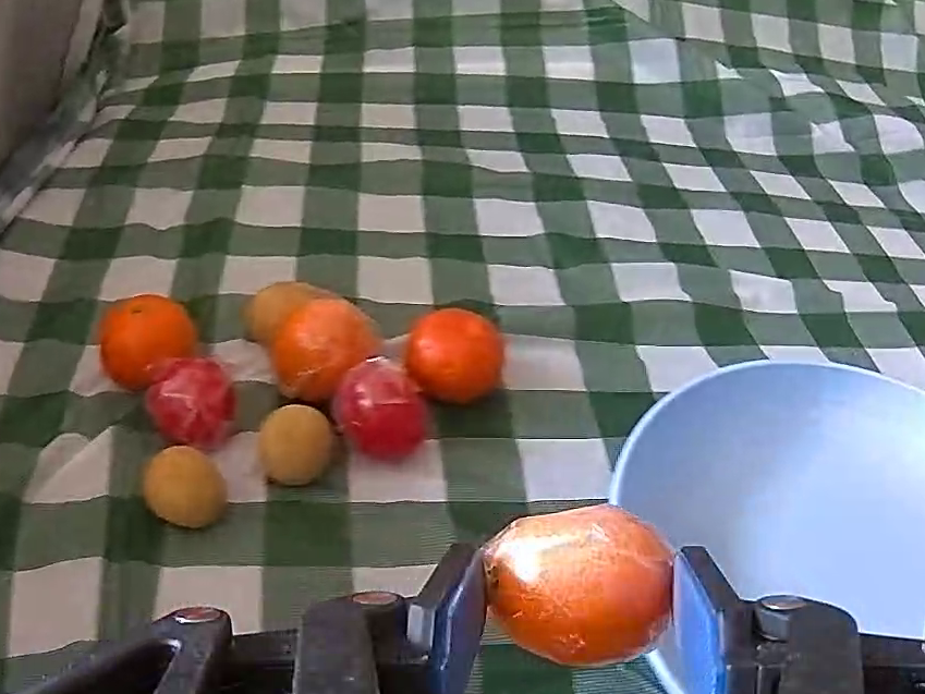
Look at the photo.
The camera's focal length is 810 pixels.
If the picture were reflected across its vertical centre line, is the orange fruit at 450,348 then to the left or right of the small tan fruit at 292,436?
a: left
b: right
a
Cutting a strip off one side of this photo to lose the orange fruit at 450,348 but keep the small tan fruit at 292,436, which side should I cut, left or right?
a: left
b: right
b
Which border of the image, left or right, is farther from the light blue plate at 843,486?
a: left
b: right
a
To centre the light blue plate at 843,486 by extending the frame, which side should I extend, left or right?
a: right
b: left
a
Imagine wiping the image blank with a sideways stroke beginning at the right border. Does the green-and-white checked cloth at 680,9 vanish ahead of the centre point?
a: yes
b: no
a
